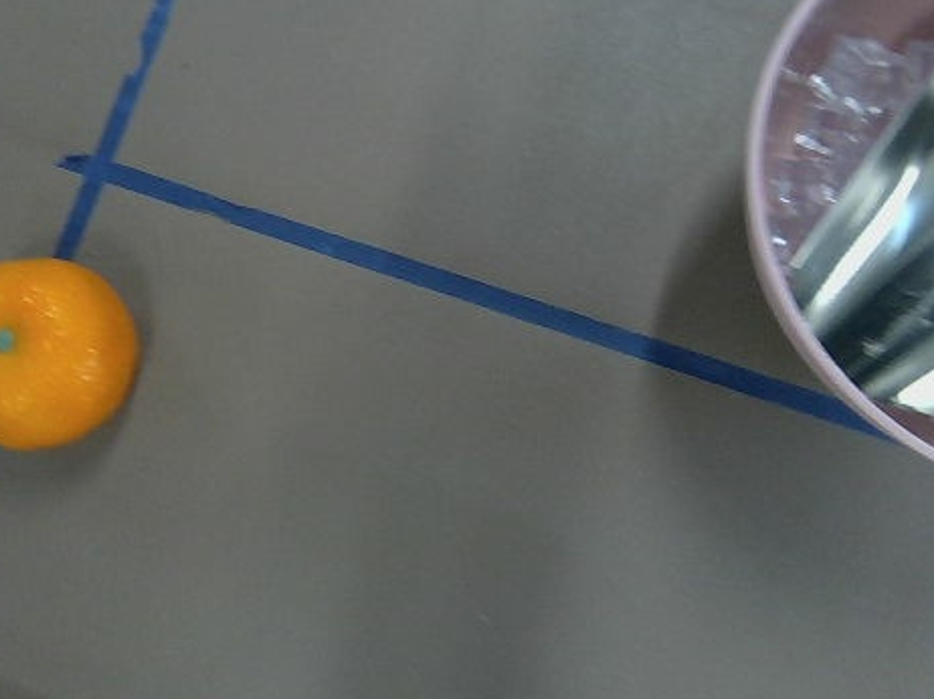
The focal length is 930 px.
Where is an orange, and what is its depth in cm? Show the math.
Position in the image: (33, 338)
Opposite edges: (35, 259), (35, 447)
Apparent size = 447 - 259 = 188 px
Physical size: about 7.5 cm
Distance from the camera = focal length * physical size / apparent size = 930 * 7.5 / 188 = 37.1 cm
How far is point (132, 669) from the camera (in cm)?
38.6
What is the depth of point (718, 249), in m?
0.395
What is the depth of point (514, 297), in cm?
39.9
